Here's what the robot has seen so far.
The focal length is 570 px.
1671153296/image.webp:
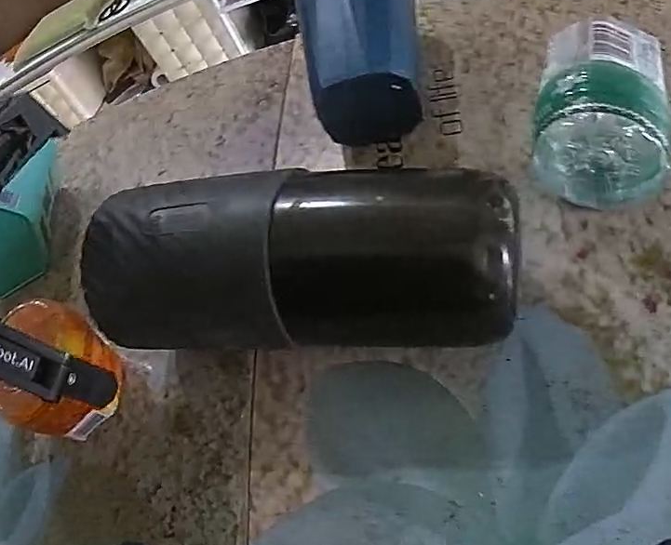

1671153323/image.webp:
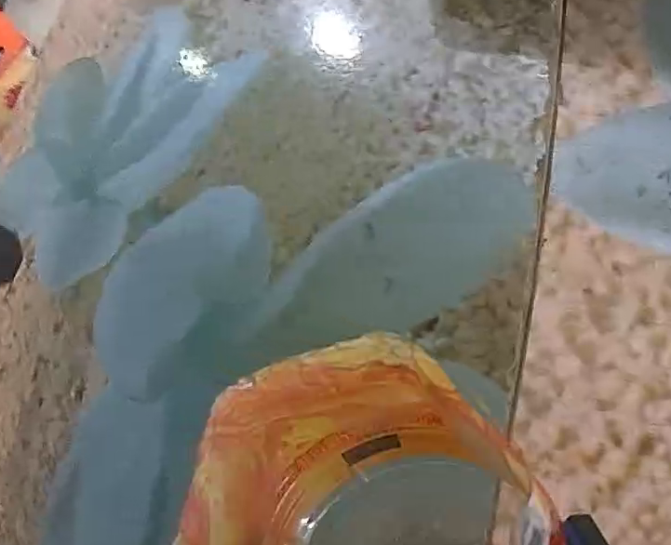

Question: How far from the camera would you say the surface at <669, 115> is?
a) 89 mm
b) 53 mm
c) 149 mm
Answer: c

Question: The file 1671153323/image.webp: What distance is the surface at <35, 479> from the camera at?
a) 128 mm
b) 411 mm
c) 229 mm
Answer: c

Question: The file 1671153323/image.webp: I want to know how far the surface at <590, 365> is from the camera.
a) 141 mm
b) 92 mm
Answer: a

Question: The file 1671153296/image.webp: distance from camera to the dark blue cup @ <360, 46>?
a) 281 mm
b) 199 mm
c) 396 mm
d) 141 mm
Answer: a

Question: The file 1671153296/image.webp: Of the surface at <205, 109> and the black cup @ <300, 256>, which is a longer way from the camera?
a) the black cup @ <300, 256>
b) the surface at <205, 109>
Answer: b

